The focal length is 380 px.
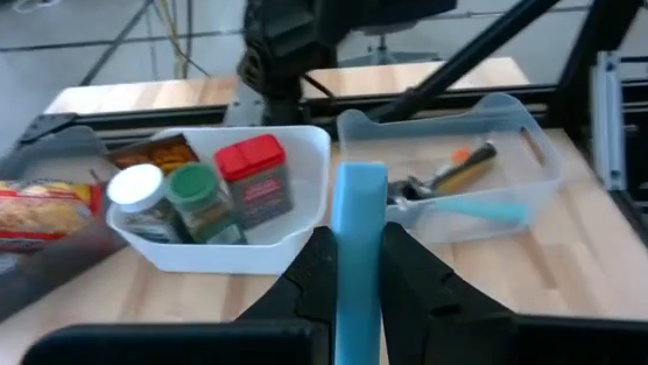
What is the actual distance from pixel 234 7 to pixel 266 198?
2.942 metres

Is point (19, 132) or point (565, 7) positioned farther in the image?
point (565, 7)

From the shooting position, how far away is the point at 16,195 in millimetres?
362

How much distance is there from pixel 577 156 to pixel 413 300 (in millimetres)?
487

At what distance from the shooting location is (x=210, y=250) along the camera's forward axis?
33.7 cm

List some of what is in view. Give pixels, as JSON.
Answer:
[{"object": "white bin", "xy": [289, 225]}, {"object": "clear bin", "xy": [523, 138]}]

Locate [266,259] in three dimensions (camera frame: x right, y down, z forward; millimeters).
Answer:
(-53, 70, 347)

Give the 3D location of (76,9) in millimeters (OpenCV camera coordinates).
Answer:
(-2144, -1493, 3167)

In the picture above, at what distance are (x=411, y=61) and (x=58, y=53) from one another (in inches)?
97.21

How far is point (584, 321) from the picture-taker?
3.6cm

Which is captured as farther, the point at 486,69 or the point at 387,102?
the point at 486,69

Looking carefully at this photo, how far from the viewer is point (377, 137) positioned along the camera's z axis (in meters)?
0.445

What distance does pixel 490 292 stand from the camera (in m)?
0.349

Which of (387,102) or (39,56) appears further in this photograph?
(39,56)

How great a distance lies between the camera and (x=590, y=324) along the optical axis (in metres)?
0.036

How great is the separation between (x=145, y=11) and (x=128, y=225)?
3318 millimetres

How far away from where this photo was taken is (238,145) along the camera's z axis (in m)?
0.379

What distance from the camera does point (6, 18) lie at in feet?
10.309
